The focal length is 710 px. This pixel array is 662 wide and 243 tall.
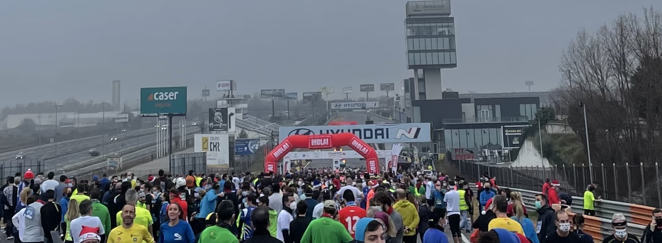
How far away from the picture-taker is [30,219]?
1106cm

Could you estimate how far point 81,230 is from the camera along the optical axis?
27.7 feet

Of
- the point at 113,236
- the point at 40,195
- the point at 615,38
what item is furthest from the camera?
the point at 615,38

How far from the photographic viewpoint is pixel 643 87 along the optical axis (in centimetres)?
4186

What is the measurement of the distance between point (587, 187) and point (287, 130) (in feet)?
85.8

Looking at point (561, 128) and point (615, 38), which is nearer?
point (615, 38)

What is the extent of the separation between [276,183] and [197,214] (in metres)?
3.67

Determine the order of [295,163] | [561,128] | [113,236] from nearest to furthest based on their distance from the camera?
[113,236] < [295,163] < [561,128]

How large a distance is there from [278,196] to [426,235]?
6.76 metres

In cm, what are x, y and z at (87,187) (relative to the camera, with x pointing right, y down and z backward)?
(-602, 163, -1700)

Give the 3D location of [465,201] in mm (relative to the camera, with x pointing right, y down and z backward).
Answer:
(3951, 2379, -21636)

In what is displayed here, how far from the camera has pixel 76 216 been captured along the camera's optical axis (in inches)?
369

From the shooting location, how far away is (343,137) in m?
43.0

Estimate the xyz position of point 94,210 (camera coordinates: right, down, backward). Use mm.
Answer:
(-3700, 1394, -10805)

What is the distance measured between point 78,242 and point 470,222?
58.7 ft

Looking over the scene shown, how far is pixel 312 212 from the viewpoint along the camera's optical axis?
42.5 feet

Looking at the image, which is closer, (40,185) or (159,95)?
(40,185)

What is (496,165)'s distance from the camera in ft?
180

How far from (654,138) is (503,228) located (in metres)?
36.6

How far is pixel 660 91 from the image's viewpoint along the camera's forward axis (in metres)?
40.1

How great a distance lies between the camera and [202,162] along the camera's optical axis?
65.9 metres

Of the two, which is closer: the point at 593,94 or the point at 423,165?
the point at 593,94

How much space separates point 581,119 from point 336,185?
32.5 meters
